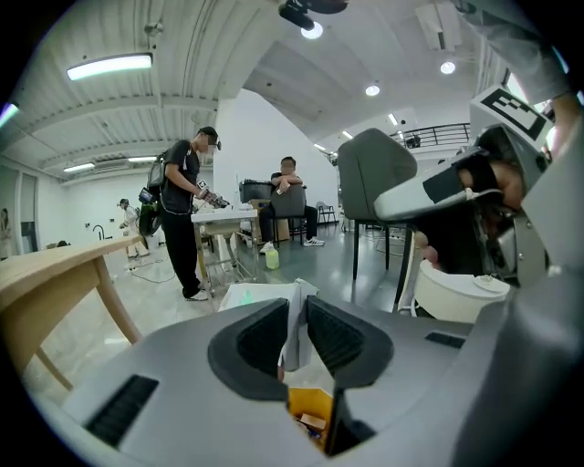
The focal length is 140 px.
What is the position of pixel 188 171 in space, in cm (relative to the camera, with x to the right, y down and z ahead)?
(-91.3, -50.1, 95.6)

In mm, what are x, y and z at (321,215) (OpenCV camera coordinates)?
(840, -469, 4326)

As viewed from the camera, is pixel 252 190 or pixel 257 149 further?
pixel 257 149

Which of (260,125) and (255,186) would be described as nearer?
(255,186)

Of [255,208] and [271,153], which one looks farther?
[271,153]

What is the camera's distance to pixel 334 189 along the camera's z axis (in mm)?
4800

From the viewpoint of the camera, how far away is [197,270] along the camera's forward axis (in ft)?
5.833

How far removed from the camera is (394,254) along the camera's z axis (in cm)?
125.7

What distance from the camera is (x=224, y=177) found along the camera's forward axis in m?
1.747

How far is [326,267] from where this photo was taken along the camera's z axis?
110.8 centimetres

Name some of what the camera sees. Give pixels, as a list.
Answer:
- yellow bin [312, 407]
- white paper [295, 322]

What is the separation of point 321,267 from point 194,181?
1342 mm

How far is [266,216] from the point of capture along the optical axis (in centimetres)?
161.4

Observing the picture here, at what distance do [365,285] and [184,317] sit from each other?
1369 millimetres

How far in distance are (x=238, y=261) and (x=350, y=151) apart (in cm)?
159.5

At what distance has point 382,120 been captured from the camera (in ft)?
17.016

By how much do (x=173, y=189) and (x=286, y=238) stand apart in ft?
5.634

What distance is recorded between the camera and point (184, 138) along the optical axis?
2569 mm
